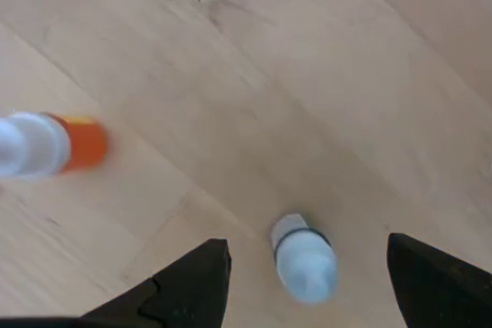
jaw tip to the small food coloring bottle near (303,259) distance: 1.7cm
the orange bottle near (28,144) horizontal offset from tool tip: 7.3cm to the left
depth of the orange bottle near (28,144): 8.7cm
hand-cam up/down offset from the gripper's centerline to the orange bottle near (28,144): 3.5cm up
